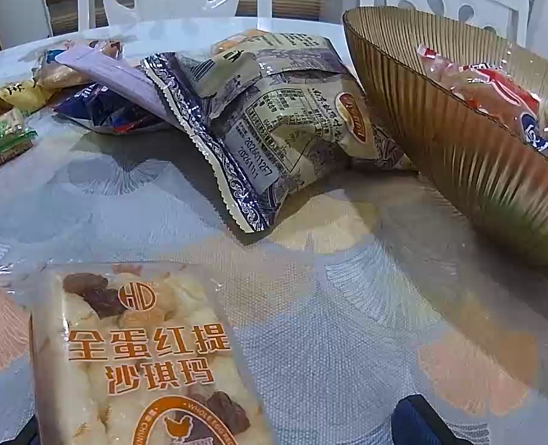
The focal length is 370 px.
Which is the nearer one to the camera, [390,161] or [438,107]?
[438,107]

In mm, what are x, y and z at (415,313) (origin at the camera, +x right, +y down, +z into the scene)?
(54, 32, 133)

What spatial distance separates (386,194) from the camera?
7.17 inches

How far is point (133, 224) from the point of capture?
0.154m

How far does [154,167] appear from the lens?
185 mm

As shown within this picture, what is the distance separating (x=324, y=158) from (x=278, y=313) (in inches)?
2.94

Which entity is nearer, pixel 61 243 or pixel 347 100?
pixel 61 243

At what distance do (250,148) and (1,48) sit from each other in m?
1.990

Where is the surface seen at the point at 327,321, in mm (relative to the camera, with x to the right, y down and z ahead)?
(19, 34, 127)

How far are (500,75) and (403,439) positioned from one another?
206 millimetres

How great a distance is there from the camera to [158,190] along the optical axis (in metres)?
0.172

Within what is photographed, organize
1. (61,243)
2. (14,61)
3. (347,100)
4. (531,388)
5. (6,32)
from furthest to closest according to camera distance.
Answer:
(6,32) > (14,61) > (347,100) > (61,243) > (531,388)

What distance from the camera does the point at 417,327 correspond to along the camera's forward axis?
12.9cm

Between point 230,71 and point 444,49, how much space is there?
0.189m

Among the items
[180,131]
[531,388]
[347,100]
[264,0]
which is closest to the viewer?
[531,388]

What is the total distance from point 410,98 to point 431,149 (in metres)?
0.022

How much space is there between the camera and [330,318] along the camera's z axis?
0.128m

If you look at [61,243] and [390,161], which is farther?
[390,161]

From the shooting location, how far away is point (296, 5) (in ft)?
4.868

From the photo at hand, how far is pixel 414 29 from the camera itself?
241 mm

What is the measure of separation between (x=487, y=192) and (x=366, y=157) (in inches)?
2.47

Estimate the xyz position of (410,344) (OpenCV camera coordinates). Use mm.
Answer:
(50, 41, 124)

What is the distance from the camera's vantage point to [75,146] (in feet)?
0.659
